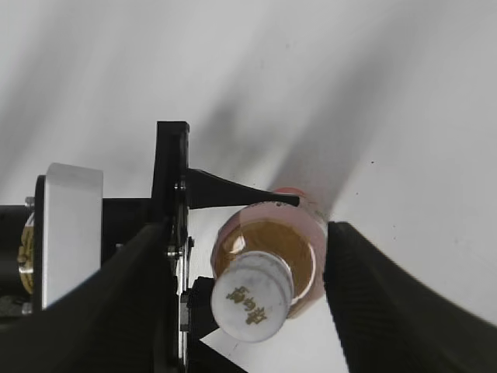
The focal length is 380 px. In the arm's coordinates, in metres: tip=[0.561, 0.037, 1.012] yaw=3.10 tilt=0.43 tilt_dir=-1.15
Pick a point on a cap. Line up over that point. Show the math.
Cap: pixel (253, 303)
Where the gripper would land: (275, 212)
Error right in the image ≈ -0.003 m
Error up in the image ≈ -0.027 m
Image right, in the arm's axes = (cos(yaw), sin(yaw)) = (cos(3.10), sin(3.10)) = (-0.999, 0.042)
Image up, in the arm's axes = (-sin(yaw), cos(yaw)) = (-0.042, -0.999)
Move = error right * image right + error up * image up = -0.003 * (-0.999, 0.042) + (-0.027) * (-0.042, -0.999) = (0.004, 0.027) m
Goal = tip + move = (0.561, 0.037) + (0.004, 0.027) = (0.565, 0.064) m
Length of the move = sqrt(0.004^2 + 0.027^2) = 0.027 m
Already lined up (within 0.02 m)? 0.027 >= 0.02, so no
